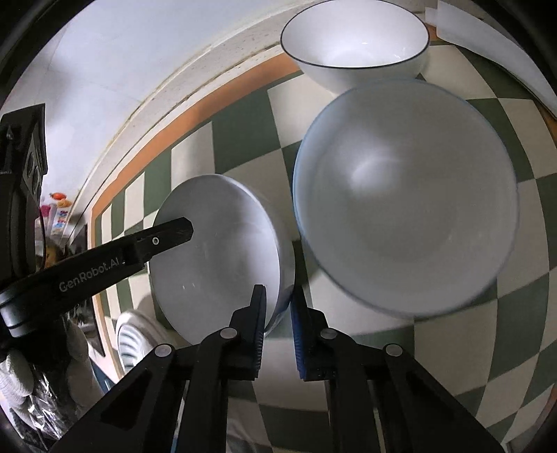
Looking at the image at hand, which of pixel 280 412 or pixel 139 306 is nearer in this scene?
pixel 280 412

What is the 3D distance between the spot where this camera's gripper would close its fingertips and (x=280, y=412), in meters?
0.121

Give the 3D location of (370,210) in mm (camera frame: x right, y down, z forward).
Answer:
(55, -16, 121)

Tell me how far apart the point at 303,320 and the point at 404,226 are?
8.1 cm

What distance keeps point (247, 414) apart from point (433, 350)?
0.179 metres

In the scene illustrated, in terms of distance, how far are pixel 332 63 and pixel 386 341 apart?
227 mm

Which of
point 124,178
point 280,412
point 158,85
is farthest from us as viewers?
point 124,178

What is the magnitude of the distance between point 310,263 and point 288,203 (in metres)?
0.046

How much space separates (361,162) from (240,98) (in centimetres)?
13.3

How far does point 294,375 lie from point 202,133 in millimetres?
237

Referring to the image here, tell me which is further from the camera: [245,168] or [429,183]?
[245,168]

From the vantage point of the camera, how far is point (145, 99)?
204 millimetres

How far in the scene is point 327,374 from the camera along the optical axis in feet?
0.199

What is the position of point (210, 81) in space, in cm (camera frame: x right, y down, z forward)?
(-8.0, -18.4, 19.7)

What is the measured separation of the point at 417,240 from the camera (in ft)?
0.352

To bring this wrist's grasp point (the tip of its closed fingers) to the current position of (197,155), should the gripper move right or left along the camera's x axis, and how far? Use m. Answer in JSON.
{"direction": "left", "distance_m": 0.082}

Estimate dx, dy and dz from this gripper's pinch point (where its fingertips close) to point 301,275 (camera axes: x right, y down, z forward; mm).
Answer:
(16, -9, 26)

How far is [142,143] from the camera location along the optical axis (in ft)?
0.867

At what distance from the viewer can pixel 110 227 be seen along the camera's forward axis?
1.022 ft

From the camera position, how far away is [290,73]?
14.8 centimetres

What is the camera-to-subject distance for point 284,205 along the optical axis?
0.156 metres

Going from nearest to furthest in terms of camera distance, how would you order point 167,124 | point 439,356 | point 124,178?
point 439,356
point 167,124
point 124,178

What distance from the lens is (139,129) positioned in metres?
0.251

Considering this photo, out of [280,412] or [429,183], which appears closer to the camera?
[429,183]

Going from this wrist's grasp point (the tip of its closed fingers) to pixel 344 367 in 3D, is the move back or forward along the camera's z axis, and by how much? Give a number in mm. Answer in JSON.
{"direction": "back", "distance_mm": 72}

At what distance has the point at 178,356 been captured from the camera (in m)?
0.064

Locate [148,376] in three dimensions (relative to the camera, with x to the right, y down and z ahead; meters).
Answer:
(-0.043, 0.046, 0.050)
